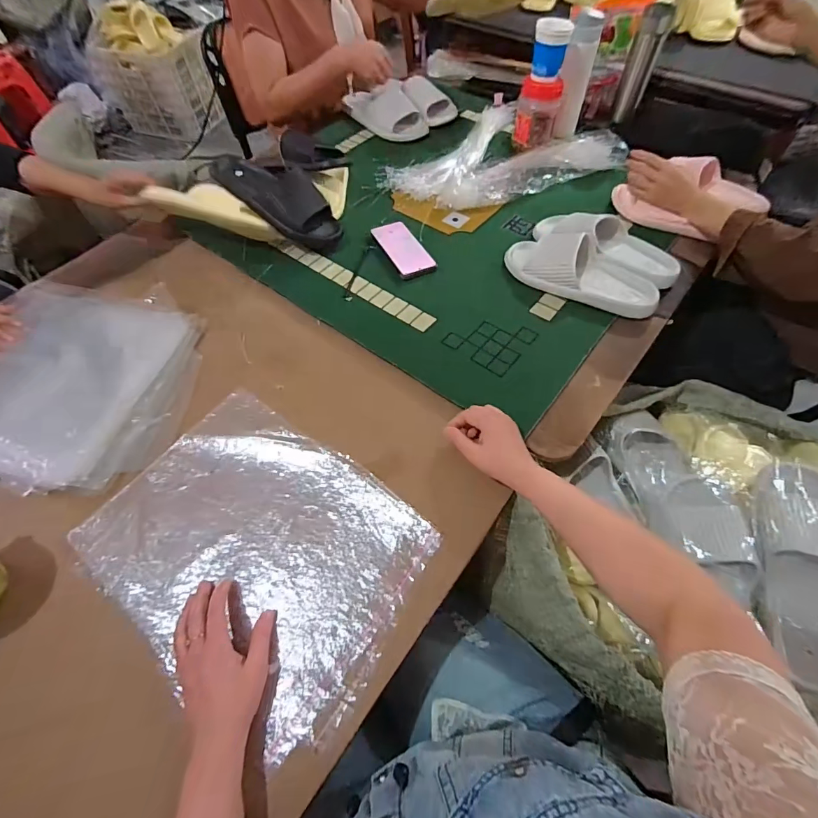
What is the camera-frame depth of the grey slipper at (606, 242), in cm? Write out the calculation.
Edge pixels: (541, 220), (679, 276)
Real span across the line of sight ≈ 27.1 cm
Span in pixels = √((679 - 541)² + (276 - 220)²) = 149 px
Focal length ≈ 420 px
Distance = focal length × real span / span in pixels = 420 × 27.1 / 149 = 76.4 cm
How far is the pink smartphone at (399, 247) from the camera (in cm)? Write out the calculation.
Edge pixels: (384, 224), (421, 275)
Real span across the line of sight ≈ 12.1 cm
Span in pixels = √((421 - 384)² + (275 - 224)²) = 63 px
Distance = focal length × real span / span in pixels = 420 × 12.1 / 63 = 80.7 cm
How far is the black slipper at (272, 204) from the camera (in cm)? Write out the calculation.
Edge pixels: (219, 158), (334, 248)
Real span across the line of sight ≈ 27.6 cm
Span in pixels = √((334 - 219)² + (248 - 158)²) = 146 px
Distance = focal length × real span / span in pixels = 420 × 27.6 / 146 = 79.4 cm
